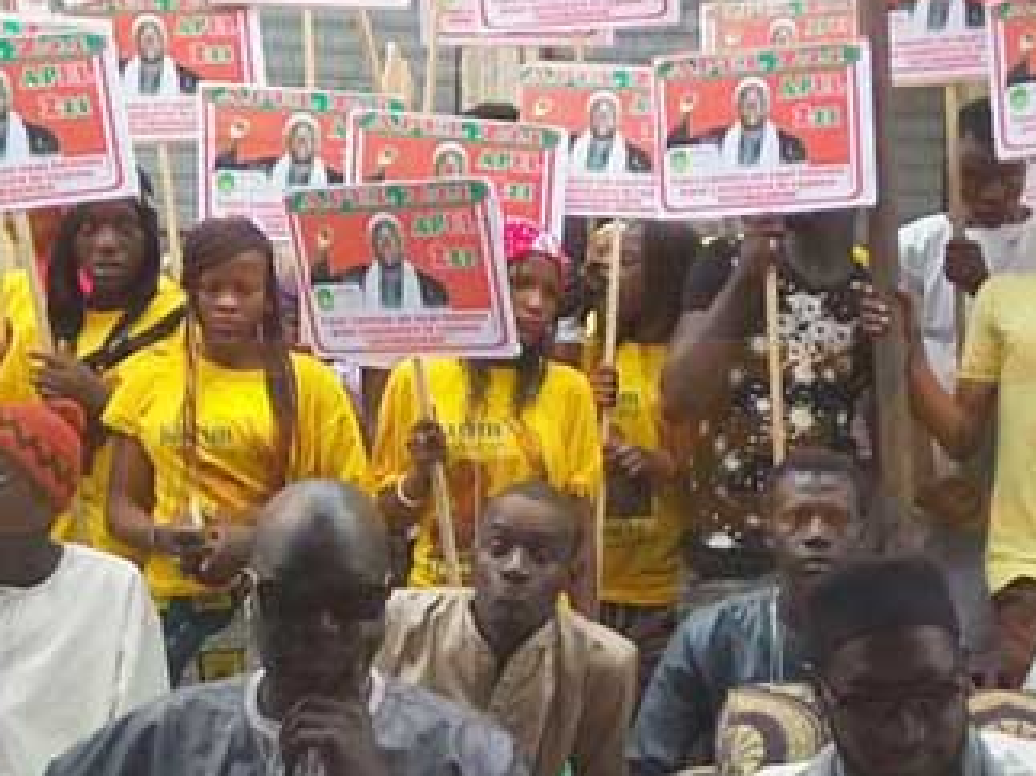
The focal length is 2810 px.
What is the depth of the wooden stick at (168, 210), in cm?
786.3
